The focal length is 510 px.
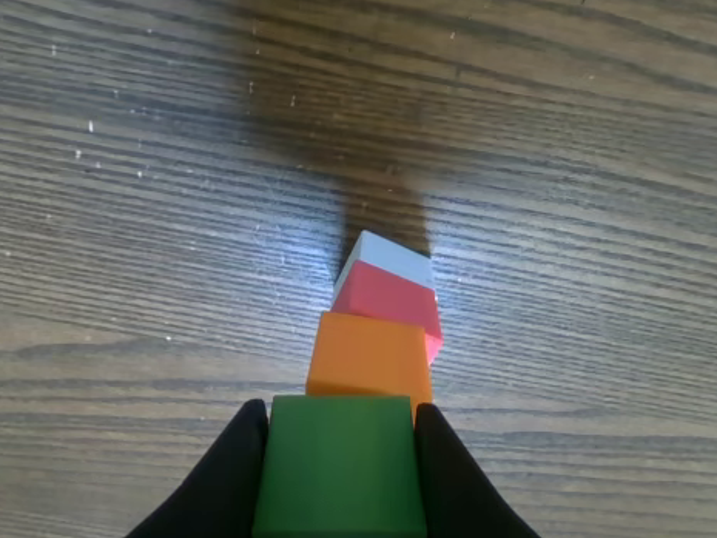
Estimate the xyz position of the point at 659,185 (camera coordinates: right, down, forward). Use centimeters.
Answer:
(9.3, -2.6, 15.9)

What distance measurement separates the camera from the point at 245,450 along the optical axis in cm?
8.2

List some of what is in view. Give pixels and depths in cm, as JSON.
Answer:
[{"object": "wooden table", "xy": [42, 224], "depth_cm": 17.1}]

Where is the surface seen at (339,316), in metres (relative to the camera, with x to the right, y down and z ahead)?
(-0.004, 0.011, 0.120)

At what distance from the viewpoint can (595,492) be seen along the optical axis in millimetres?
218

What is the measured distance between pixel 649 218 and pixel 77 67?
0.183 meters

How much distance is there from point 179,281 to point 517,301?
0.394 ft

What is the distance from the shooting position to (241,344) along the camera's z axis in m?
0.191

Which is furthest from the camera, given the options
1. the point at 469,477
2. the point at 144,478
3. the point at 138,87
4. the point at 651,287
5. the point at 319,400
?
the point at 144,478

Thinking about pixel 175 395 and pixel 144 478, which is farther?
pixel 144 478

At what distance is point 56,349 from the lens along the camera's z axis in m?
0.195

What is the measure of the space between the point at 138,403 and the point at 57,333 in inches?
1.65

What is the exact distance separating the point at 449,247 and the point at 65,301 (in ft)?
0.465

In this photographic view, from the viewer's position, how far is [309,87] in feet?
0.489

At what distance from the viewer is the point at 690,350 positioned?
18.4cm

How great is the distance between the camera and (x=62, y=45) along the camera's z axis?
146 mm

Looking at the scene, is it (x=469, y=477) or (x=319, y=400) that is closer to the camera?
(x=469, y=477)

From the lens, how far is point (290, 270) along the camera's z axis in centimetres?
17.6
